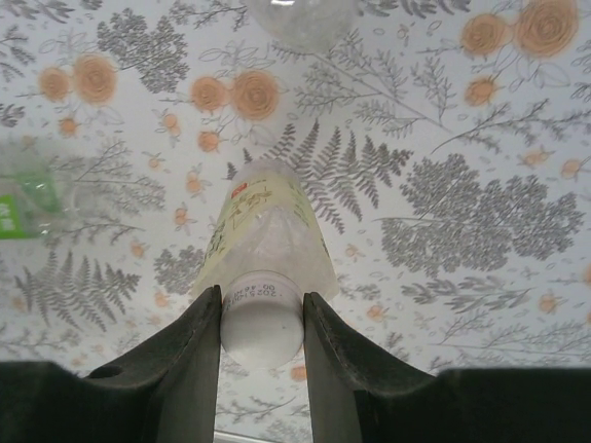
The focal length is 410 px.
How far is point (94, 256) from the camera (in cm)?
42.4
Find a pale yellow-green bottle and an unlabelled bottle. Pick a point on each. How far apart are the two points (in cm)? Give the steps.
Pale yellow-green bottle: pixel (267, 231), depth ≈ 17.4 cm
Unlabelled bottle: pixel (303, 19), depth ≈ 31.1 cm
Gap across the image ≈ 17.1 cm
Depth gap = 31.1 − 17.4 = 13.7 cm
Total distance = √(gap across the image² + depth gap²) = √(17.1² + 13.7²) = 21.9 cm
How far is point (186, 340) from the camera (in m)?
0.093
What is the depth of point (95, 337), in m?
0.462
